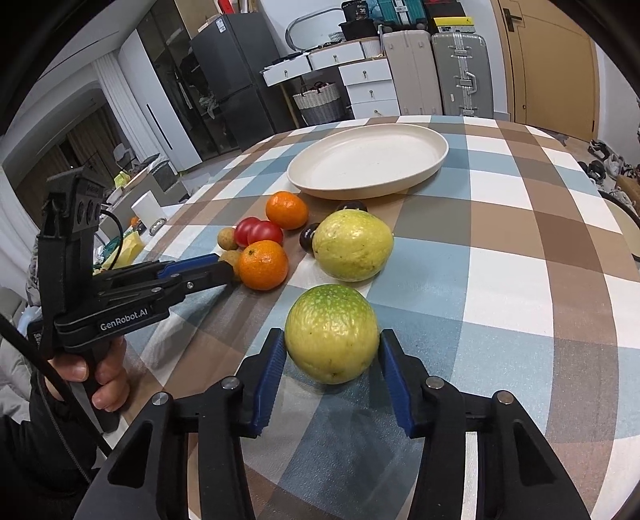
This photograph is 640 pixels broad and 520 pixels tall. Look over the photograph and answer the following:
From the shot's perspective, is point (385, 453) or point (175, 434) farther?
point (385, 453)

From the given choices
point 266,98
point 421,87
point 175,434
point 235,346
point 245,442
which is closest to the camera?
point 175,434

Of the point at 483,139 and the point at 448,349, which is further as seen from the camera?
the point at 483,139

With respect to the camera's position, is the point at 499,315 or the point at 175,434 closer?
the point at 175,434

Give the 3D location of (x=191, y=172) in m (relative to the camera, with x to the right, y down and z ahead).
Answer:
(-1.881, -1.397, 2.675)

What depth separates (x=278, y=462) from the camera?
0.106m

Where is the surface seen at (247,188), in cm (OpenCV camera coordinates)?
(-13.6, -14.2, 35.8)

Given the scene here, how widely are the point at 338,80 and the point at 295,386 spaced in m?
2.132

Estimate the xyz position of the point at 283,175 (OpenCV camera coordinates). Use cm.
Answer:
(-7.3, -15.2, 34.3)

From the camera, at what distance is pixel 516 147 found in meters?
0.241

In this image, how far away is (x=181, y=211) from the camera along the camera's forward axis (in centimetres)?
41.0

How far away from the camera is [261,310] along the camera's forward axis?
0.601 feet

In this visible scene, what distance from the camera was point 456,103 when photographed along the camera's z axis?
1101 millimetres

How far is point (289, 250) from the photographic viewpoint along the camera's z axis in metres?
0.220

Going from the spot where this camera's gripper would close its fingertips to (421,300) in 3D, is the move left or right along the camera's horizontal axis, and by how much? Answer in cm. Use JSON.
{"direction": "right", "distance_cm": 5.6}

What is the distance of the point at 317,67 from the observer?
4.063 feet

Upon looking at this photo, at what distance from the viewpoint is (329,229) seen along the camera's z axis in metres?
0.146

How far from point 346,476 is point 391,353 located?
7.1cm

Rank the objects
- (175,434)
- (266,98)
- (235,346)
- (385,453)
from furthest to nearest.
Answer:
(266,98) → (235,346) → (385,453) → (175,434)

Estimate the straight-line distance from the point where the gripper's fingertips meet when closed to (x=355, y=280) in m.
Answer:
0.046

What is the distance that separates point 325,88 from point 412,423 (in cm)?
191.9

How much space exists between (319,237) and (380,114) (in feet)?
5.680

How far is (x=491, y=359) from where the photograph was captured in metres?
0.110

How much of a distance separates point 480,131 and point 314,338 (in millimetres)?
411

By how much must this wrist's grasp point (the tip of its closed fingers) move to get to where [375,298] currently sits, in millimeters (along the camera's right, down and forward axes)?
(28, -22, 32)

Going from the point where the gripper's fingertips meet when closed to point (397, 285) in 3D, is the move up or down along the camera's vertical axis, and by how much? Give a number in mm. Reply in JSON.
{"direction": "up", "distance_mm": 31}

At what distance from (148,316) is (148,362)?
116mm
